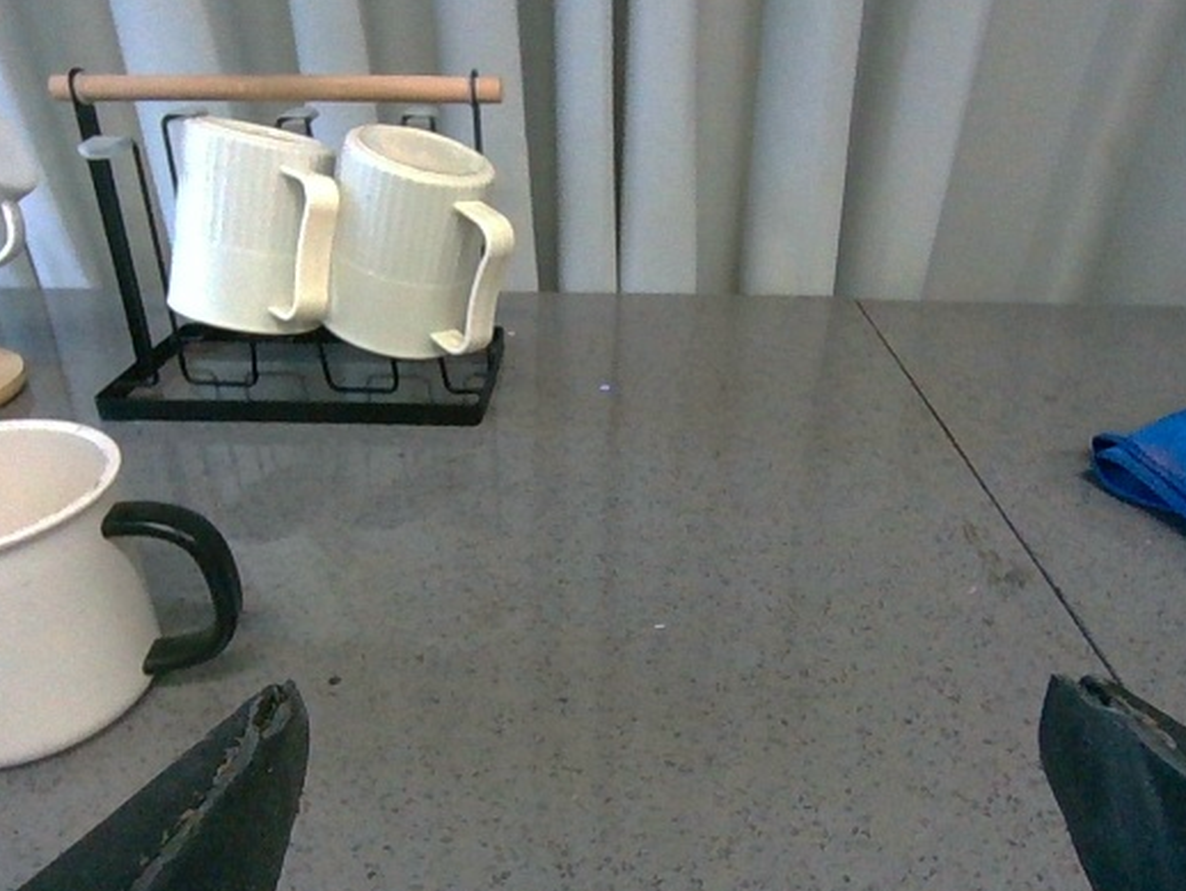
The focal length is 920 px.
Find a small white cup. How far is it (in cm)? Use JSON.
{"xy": [257, 193], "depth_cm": 45.5}
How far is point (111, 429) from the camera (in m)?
0.531
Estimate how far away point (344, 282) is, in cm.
46.7
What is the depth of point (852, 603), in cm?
38.2
